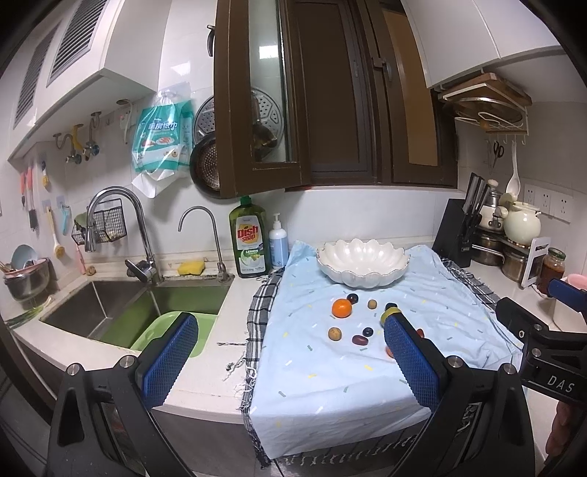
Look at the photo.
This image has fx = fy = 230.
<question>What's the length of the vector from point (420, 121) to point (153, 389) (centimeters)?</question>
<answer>105</answer>
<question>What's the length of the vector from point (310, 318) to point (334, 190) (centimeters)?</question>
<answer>44</answer>
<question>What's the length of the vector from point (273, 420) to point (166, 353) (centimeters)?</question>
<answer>28</answer>
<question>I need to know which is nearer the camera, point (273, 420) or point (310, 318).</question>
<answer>point (273, 420)</answer>
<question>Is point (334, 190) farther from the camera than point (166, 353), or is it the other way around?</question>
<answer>point (334, 190)</answer>
